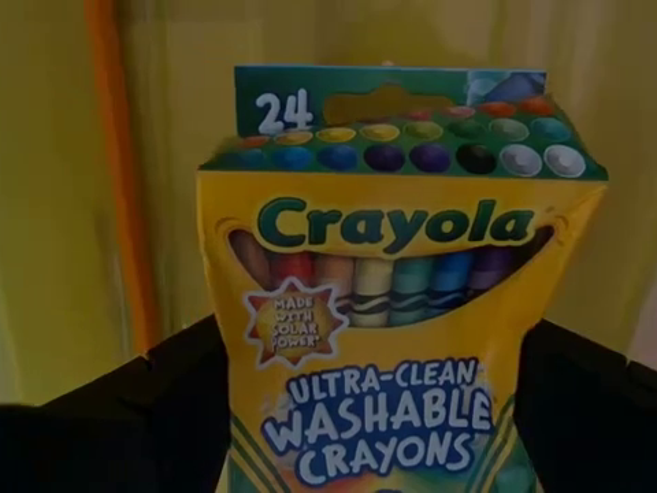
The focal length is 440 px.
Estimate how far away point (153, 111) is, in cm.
11.8
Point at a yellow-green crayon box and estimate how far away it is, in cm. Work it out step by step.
Location: (392, 228)
Edge pixels: (212, 295), (549, 295)
Span in the image = 549 - 212 = 337 px
Real span ≈ 6.1 cm
Depth = focal length · real span / span in the image = 440 · 6.1 / 337 = 8.0 cm
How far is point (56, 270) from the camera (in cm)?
12.6
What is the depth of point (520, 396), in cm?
9.1
